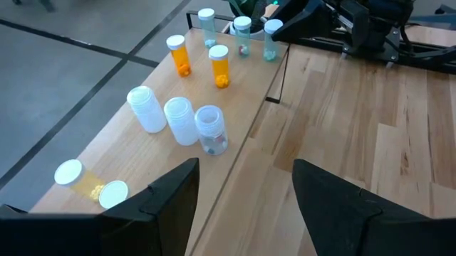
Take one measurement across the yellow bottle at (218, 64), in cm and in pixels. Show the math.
True size: about 6.3 cm
Endpoints: (218, 45), (220, 87)
Apparent size = sqrt((220 - 218)^2 + (87 - 45)^2) = 42 px
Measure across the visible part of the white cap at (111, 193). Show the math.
True size: about 2.7 cm
Endpoints: (99, 200), (127, 186)
Apparent size = sqrt((127 - 99)^2 + (200 - 186)^2) = 31 px
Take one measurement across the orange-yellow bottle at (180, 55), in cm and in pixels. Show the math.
True size: about 6.5 cm
Endpoints: (174, 36), (187, 75)
Apparent size = sqrt((187 - 174)^2 + (75 - 36)^2) = 41 px
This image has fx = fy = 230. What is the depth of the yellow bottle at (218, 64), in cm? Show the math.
Distance = focal length * true size / apparent size = 230 * 6.3 / 42 = 34.5 cm
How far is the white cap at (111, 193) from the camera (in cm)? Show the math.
Distance = focal length * true size / apparent size = 230 * 2.7 / 31 = 20.0 cm
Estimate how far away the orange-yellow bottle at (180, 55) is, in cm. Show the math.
Distance = focal length * true size / apparent size = 230 * 6.5 / 41 = 36.5 cm
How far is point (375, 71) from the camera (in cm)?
55.8
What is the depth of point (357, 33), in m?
0.32
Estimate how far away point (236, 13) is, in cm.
52.8
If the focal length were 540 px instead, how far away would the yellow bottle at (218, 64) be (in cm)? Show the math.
Distance = focal length * true size / apparent size = 540 * 6.3 / 42 = 81.0 cm
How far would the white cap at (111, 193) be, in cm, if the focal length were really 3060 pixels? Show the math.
Distance = focal length * true size / apparent size = 3060 * 2.7 / 31 = 266.5 cm
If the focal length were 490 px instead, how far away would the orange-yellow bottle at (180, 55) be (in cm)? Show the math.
Distance = focal length * true size / apparent size = 490 * 6.5 / 41 = 77.7 cm
